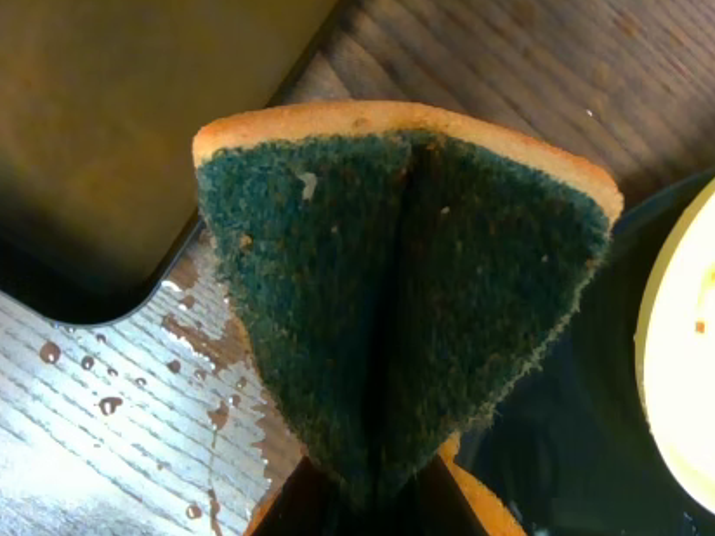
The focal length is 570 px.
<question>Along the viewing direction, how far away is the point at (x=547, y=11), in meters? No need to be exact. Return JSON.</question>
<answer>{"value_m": 0.24}</answer>
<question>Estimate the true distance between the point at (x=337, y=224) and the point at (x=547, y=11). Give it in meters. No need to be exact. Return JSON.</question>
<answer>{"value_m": 0.21}</answer>
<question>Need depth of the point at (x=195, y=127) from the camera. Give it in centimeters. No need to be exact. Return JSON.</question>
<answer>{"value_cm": 22}</answer>
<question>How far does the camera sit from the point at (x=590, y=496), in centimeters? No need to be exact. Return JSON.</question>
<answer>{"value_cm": 25}</answer>
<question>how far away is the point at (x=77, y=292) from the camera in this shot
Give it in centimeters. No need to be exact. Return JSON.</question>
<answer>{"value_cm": 21}</answer>
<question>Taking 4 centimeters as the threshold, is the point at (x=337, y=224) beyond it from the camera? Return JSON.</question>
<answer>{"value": true}</answer>
